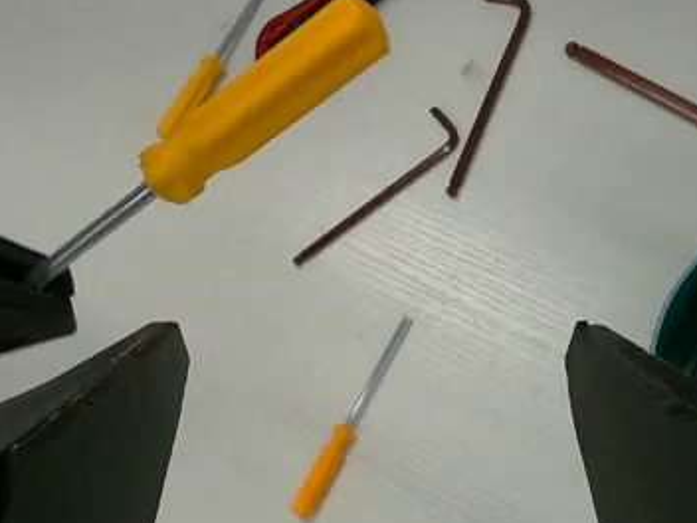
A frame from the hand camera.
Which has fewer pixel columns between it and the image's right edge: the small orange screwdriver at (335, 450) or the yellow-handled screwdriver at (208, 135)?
the small orange screwdriver
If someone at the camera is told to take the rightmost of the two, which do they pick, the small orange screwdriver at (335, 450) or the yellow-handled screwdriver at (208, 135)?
the small orange screwdriver
